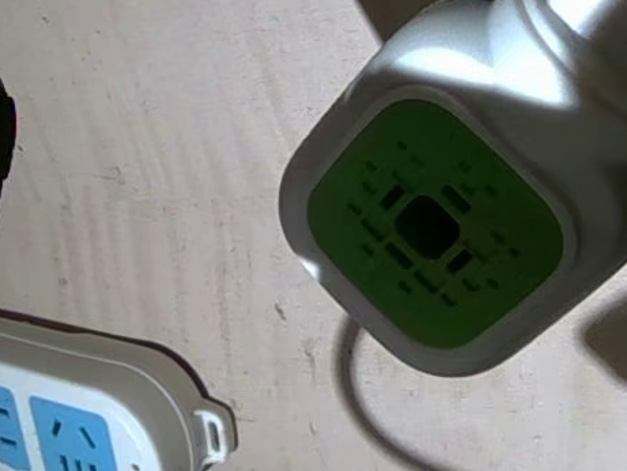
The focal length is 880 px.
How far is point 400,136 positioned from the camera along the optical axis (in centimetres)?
13.5

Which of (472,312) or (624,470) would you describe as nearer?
(472,312)

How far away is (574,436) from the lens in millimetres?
232

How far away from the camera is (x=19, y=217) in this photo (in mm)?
300

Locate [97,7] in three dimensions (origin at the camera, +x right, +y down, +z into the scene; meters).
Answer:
(-0.064, -0.066, 0.249)

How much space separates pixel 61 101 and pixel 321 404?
4.83 inches

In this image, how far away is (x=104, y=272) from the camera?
291 mm

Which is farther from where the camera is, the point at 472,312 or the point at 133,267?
the point at 133,267

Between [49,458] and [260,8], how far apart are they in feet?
0.542

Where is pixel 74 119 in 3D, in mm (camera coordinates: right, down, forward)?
(-76, -36, 270)

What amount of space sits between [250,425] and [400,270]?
0.153 meters

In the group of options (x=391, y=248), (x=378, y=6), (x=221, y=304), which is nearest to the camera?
(x=391, y=248)

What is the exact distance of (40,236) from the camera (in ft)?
0.980

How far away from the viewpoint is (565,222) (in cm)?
13.3

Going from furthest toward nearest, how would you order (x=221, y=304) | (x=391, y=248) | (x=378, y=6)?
(x=221, y=304), (x=378, y=6), (x=391, y=248)

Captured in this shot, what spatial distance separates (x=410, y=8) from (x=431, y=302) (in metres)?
0.088

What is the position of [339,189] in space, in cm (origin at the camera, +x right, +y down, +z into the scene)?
(0.4, -0.8, 14.3)

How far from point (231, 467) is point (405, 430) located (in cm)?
6.9

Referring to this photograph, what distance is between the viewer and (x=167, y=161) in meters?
0.259

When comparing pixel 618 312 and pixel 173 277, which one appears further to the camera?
pixel 173 277

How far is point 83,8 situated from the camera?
0.251 metres

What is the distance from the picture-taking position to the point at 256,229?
0.255 meters

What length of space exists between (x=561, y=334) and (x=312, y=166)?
0.344 feet
